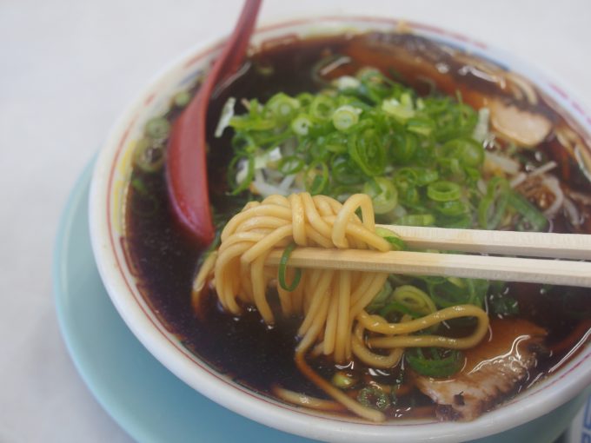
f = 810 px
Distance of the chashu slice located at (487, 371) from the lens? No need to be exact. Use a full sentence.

The chashu slice located at (487, 371) lies at roughly 275 mm from the camera.

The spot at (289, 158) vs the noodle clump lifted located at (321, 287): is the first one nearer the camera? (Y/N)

N

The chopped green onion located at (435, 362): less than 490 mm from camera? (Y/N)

Y

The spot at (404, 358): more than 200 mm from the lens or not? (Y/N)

Y

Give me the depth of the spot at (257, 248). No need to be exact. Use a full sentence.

From the viewpoint of this photo, the spot at (257, 248) is 266 mm away.

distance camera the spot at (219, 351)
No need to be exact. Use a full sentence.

The depth of the spot at (219, 351) is 284 mm.

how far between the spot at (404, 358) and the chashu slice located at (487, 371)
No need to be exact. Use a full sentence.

The actual distance between the spot at (404, 358) and the chashu slice located at (487, 371) is close to 28 mm.

